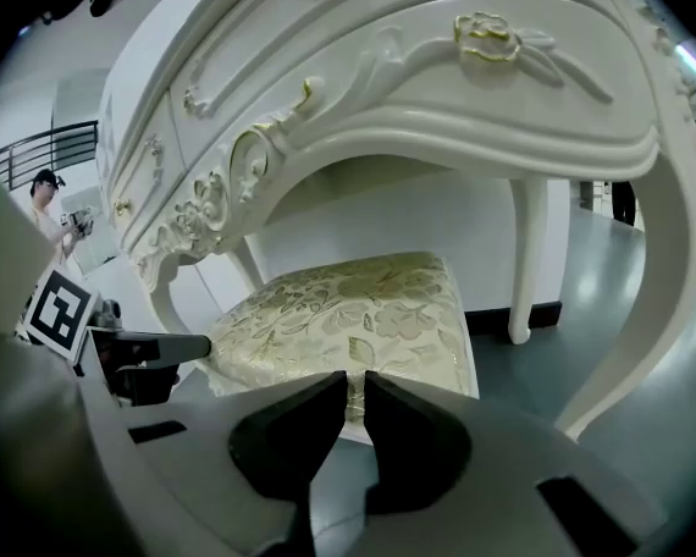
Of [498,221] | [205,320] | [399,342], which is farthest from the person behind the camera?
[205,320]

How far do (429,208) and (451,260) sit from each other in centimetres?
17.2

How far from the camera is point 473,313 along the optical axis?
0.516m

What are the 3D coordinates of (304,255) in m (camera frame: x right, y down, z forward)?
(-0.152, -0.079, 0.635)

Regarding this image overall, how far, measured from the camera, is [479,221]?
42.1 cm

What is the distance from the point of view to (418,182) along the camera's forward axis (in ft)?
1.370

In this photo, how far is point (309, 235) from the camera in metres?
0.586

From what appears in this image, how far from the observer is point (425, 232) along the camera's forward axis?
479 millimetres

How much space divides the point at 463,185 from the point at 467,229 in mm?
120

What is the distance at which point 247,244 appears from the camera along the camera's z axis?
67.7cm

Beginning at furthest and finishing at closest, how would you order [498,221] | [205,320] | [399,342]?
[205,320]
[498,221]
[399,342]

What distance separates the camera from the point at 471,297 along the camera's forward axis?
0.529 metres

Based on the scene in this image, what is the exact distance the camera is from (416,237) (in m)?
0.493

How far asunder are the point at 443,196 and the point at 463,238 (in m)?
0.134

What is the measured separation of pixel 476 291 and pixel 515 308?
0.138 meters

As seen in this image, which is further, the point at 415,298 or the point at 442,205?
the point at 442,205

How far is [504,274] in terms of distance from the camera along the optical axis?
45.9cm

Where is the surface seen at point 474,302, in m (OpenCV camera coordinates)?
(0.419, 0.080, 0.532)

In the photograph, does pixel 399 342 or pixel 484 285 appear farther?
pixel 484 285

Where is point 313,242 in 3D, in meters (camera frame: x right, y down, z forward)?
(-0.116, -0.119, 0.597)

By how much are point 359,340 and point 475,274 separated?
519 mm

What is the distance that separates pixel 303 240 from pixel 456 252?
483mm

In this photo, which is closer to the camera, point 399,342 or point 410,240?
point 399,342
